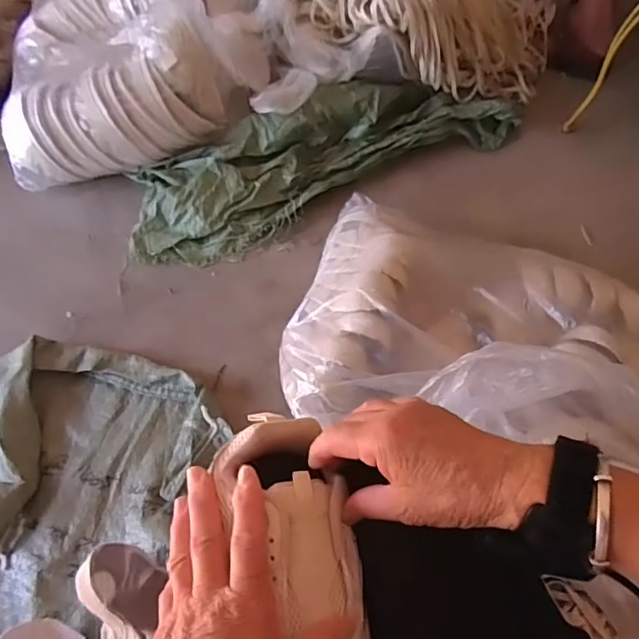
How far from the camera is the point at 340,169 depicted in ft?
3.523

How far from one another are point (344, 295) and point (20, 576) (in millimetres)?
569

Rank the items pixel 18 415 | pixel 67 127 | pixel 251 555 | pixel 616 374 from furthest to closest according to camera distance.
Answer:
pixel 67 127 → pixel 18 415 → pixel 616 374 → pixel 251 555

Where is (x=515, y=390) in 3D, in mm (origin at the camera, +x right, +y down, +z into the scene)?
(211, 79, 548)

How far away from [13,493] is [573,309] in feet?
2.626

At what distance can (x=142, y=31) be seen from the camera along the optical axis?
0.975m

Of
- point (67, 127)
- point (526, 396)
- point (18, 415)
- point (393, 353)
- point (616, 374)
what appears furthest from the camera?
point (67, 127)

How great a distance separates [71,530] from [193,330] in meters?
0.353

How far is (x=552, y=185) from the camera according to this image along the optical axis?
108.1 cm

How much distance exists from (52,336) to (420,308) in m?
0.595

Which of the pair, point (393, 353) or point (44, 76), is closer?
point (393, 353)

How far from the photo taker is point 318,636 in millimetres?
281

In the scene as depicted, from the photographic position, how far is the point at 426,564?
0.450 m

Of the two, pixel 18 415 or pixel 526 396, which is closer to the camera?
pixel 526 396

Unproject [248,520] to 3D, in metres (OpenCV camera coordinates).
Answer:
(-0.041, 0.121, 0.302)

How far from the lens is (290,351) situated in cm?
71.1

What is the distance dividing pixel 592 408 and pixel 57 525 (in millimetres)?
719

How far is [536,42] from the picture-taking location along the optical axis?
1.248 m

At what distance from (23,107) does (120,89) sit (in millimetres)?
171

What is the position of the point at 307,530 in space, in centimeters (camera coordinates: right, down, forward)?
(-0.7, 13.5, 31.9)

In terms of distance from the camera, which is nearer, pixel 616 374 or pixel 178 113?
pixel 616 374

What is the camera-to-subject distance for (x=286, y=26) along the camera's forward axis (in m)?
1.049

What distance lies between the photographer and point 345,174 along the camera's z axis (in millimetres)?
1069
